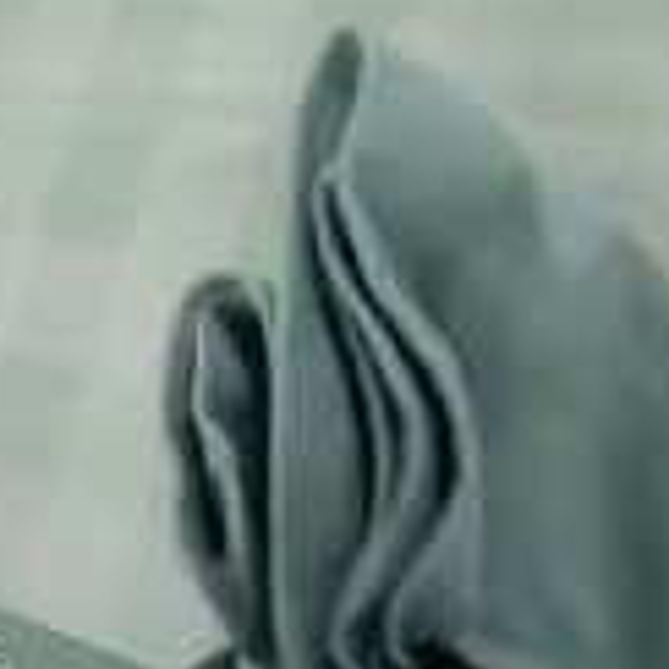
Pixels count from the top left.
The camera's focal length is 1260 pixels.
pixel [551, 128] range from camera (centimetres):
32
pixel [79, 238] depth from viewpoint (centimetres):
40
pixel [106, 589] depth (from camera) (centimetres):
35
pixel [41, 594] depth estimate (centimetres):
36
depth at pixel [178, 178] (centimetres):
39
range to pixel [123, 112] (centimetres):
41
